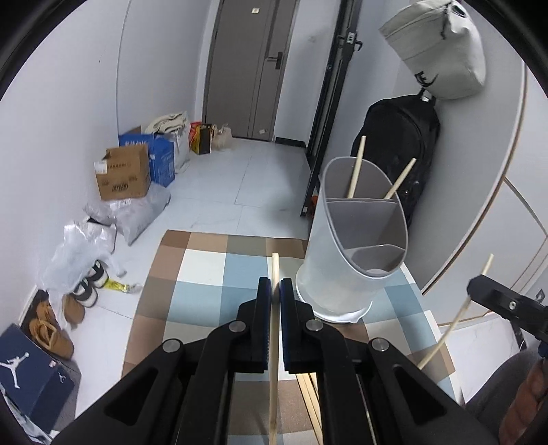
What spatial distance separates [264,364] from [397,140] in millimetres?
461

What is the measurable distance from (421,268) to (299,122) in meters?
2.20

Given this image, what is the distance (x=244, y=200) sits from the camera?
1.23 metres

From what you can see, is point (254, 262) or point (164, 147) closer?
point (254, 262)

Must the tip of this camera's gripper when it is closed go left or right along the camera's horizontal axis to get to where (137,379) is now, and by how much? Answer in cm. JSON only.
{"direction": "left", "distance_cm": 4.3}

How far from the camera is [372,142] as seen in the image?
0.44 m

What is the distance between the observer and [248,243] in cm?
34.3

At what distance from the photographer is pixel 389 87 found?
57.6cm

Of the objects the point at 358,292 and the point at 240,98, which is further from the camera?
the point at 240,98

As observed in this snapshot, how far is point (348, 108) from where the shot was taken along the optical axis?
100.9 centimetres

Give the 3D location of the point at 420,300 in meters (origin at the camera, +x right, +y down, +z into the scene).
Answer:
(0.257, 0.116, 0.290)

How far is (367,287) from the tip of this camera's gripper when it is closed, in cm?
11.8

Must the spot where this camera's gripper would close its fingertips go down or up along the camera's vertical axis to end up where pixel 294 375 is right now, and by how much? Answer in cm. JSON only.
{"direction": "down", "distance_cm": 11.9}

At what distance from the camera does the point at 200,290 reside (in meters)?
0.26

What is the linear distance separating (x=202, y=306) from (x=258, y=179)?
1331 millimetres

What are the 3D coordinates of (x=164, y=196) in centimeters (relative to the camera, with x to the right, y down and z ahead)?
(-58.7, -19.9, 102.2)

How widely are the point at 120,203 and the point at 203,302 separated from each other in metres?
0.89

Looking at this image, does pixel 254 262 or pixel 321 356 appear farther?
pixel 254 262

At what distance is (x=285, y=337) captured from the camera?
7.2 cm

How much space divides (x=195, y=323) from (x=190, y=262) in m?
0.10

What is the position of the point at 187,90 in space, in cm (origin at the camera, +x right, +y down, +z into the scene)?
(-86.2, -143.7, 164.4)

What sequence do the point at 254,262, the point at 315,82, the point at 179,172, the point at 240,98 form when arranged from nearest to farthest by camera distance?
1. the point at 254,262
2. the point at 179,172
3. the point at 315,82
4. the point at 240,98

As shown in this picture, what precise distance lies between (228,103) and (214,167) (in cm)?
109.5

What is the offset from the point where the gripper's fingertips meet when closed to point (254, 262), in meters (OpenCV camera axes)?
(-0.027, 0.009, 0.184)

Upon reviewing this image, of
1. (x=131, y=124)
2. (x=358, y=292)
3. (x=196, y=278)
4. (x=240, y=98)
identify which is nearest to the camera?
(x=358, y=292)

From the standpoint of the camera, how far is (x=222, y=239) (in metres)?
0.34

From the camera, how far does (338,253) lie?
18.5 cm
